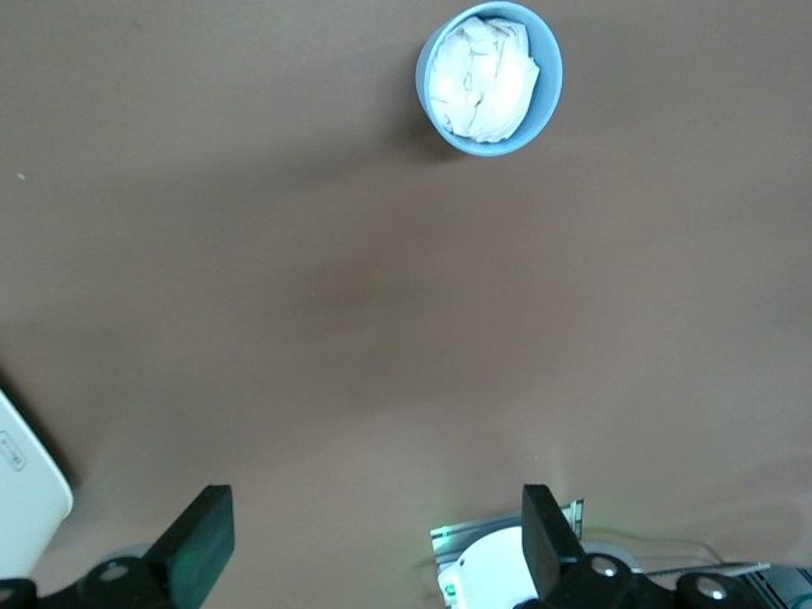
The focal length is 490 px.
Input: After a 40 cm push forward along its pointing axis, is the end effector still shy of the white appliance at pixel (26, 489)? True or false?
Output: False
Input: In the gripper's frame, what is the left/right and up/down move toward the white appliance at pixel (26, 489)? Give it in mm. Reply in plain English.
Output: The in-plane displacement from the gripper axis to the white appliance at pixel (26, 489) amounts to 316 mm left and 112 mm down.
